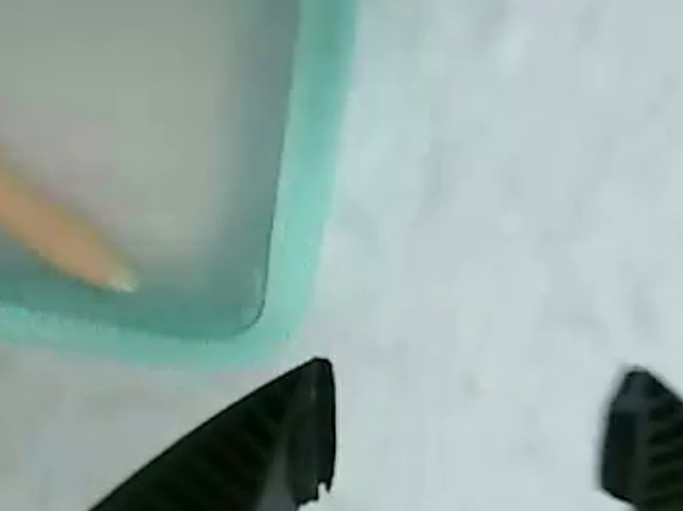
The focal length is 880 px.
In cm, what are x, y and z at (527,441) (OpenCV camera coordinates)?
(4.5, 4.5, 20.9)

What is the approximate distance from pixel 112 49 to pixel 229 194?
38 millimetres

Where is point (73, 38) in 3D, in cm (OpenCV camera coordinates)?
(-5.5, -4.4, 18.4)

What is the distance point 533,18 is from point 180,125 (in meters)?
0.077

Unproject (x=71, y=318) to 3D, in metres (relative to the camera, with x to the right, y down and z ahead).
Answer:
(-0.061, 0.015, 0.204)

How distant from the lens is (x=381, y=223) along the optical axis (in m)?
0.194

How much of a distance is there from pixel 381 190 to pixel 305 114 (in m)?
0.023

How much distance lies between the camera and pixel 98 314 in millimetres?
203

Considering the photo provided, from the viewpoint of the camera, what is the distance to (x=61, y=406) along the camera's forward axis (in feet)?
0.692

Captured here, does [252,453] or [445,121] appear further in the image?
[445,121]

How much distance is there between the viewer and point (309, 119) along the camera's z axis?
0.615ft

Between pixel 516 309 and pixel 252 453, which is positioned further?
pixel 516 309

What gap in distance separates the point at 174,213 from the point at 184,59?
33 mm

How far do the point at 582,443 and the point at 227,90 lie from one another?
0.382ft

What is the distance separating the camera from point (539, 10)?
179mm

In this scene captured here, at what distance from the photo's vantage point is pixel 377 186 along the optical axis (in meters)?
0.191

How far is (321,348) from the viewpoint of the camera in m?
0.204

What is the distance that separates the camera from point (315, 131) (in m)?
0.188

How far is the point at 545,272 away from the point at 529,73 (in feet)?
0.145

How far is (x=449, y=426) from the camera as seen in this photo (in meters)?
0.208

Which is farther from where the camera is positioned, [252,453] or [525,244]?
[525,244]
